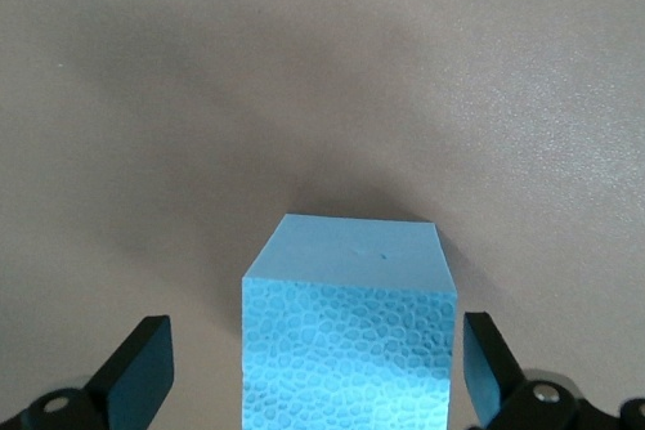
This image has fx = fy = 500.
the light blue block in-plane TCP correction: 1.0 centimeters to the right, then 1.8 centimeters up
